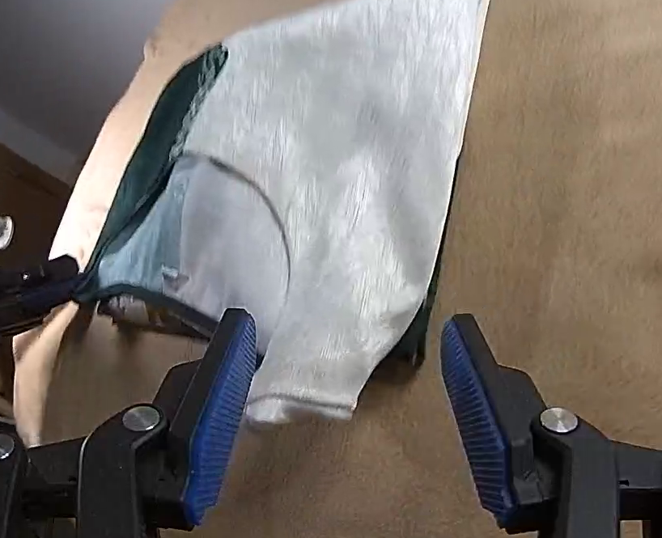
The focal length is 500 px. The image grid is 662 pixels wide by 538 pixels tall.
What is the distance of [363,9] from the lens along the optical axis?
242 millimetres

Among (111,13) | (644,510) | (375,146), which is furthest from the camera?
(111,13)

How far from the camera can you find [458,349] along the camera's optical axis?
10.4cm

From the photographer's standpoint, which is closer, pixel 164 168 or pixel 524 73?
pixel 524 73

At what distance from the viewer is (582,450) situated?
7.0cm

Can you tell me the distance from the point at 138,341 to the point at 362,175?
0.186 meters

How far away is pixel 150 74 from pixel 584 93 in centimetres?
45.4

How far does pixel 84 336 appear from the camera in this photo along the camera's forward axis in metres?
0.360

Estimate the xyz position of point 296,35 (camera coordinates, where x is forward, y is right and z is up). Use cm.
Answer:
(25.4, -2.0, 12.8)

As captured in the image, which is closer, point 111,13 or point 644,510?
point 644,510

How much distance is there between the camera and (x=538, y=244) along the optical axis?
0.169 meters

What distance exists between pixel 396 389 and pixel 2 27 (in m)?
1.196

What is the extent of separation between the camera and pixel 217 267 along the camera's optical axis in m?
0.234

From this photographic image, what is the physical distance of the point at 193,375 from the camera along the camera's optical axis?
100 mm

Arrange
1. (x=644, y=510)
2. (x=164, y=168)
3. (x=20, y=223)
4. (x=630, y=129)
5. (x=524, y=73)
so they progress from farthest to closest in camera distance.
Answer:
(x=20, y=223)
(x=164, y=168)
(x=524, y=73)
(x=630, y=129)
(x=644, y=510)

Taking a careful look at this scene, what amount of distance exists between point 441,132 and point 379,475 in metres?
0.143

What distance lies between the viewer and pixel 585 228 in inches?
6.27

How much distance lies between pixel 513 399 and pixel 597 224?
10.1 cm

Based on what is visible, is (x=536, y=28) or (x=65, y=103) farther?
(x=65, y=103)

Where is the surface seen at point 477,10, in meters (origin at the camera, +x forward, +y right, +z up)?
(0.221, 0.075, 0.130)

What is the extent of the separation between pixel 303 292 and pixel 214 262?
52 mm

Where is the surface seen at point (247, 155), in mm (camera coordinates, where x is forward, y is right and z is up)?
(240, -42, 55)

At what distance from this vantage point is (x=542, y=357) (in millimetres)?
156
